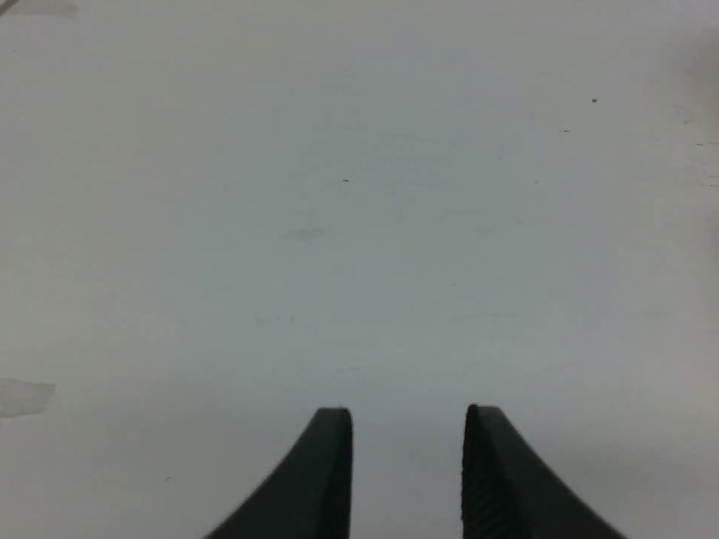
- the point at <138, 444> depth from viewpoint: 243 millimetres.
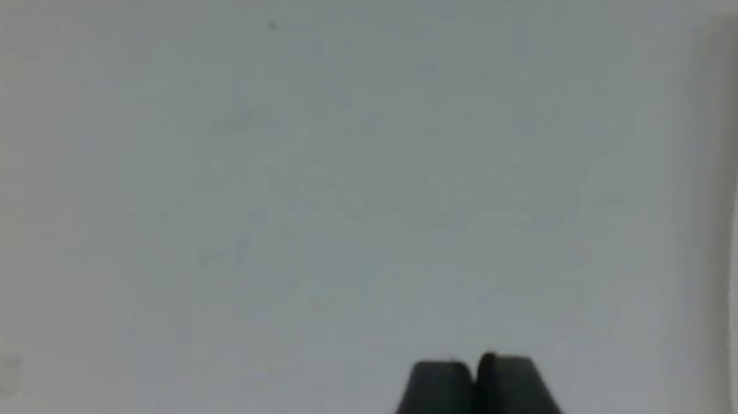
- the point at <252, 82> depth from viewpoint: 461 millimetres.
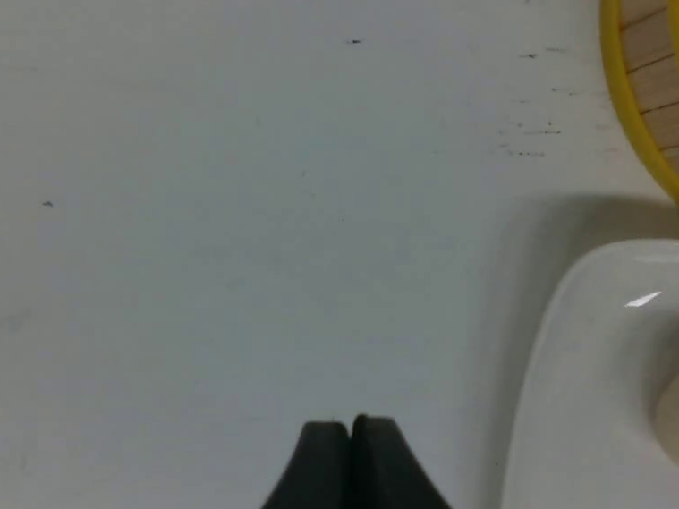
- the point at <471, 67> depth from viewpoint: 359 millimetres.
